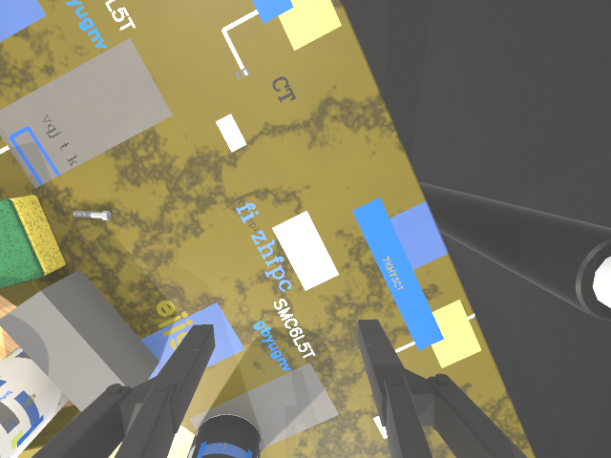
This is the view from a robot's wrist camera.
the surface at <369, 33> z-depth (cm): 107.1
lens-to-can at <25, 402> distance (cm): 30.4
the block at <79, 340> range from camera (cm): 30.7
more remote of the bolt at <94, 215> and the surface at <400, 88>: surface at <400, 88>
